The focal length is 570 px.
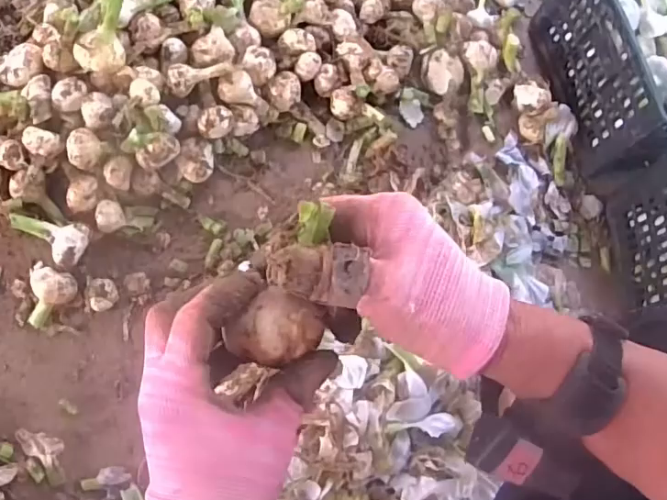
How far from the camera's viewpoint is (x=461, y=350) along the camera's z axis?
26.3 cm

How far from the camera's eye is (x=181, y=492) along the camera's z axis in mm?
236

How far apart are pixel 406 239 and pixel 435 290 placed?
2.8cm

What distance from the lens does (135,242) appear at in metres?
0.68

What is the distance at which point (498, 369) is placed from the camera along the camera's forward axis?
277mm

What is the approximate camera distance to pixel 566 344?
0.27 meters

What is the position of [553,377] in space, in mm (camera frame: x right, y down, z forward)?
(116, 62, 269)

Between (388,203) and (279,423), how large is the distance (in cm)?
11.9

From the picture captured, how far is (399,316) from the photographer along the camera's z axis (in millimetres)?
260

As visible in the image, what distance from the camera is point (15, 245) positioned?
0.67 metres

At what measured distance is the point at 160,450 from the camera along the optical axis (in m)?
0.24

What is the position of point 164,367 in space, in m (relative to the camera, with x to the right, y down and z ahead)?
(-0.078, 0.056, 0.253)

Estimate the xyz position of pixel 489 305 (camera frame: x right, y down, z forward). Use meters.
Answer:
(0.076, 0.026, 0.266)

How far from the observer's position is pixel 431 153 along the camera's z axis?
801 mm
